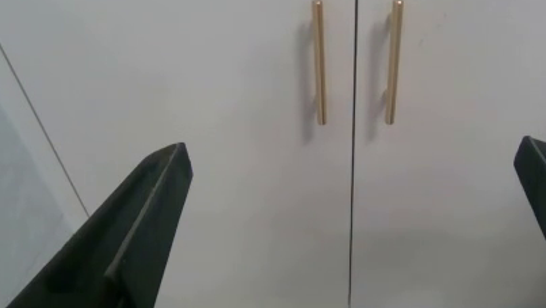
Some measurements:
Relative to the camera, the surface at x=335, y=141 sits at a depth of 59 cm.
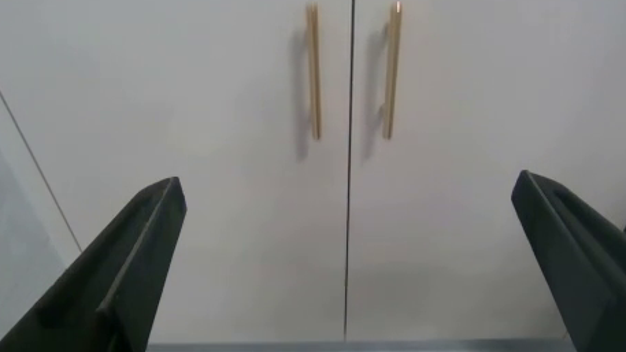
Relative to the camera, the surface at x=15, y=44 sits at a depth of 49 cm.
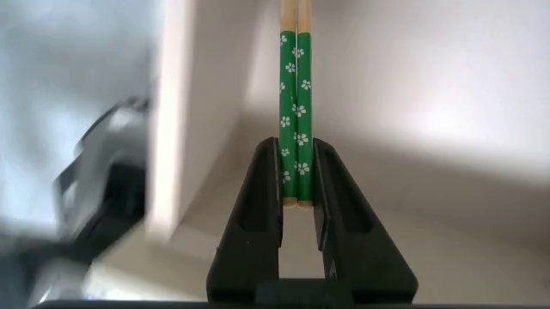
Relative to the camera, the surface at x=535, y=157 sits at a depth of 28 cm.
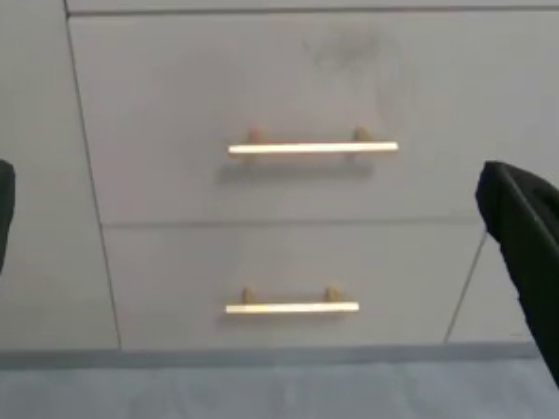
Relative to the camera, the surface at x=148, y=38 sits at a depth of 51 cm.
